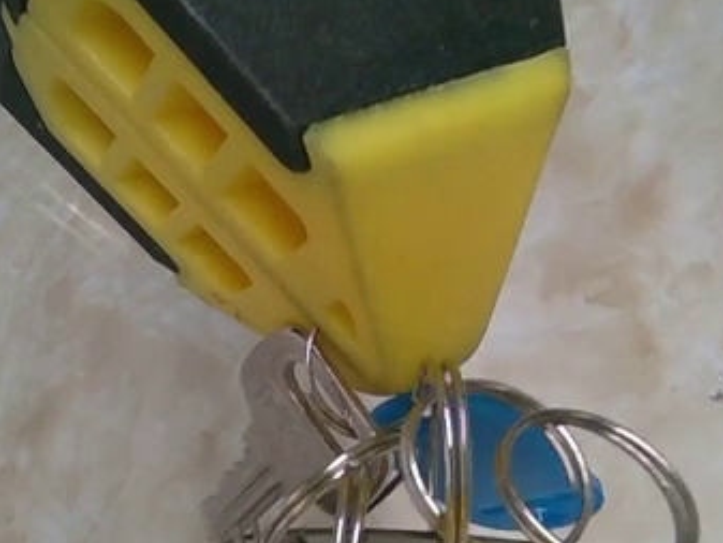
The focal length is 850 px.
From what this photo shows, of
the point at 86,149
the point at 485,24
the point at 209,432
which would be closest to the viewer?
the point at 485,24

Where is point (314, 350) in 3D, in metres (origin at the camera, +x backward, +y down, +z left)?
(-0.105, 0.010, 0.006)

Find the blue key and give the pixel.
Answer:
(496,471)

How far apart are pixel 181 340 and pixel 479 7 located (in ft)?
1.184

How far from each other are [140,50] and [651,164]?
285mm

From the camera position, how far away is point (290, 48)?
7.7 centimetres

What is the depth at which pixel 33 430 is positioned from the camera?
45.1 cm

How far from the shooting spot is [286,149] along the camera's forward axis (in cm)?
7.8

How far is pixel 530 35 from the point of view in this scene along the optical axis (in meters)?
0.090

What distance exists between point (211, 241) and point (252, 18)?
0.040 meters

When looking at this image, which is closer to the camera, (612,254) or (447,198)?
(447,198)

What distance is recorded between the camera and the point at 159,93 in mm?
87

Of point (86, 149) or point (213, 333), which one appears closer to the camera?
point (86, 149)

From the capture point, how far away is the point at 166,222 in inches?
4.22

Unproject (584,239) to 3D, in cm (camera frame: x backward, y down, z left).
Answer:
(-33.6, -1.2, -8.7)

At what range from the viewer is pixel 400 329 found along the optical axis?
9.5 cm

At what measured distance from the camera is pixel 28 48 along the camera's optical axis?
3.89 inches
